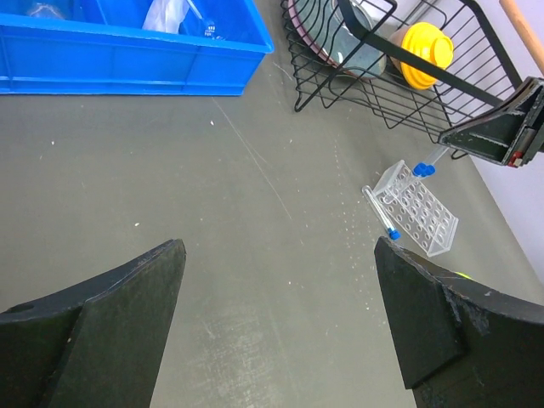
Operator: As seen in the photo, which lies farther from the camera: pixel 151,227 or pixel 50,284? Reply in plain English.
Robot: Pixel 151,227 is more distant.
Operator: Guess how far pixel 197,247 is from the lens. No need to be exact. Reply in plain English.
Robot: 33 centimeters or so.
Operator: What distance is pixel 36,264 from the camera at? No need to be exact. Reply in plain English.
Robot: 26 centimeters.
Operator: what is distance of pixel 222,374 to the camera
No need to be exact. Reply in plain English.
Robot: Close to 29 centimeters.
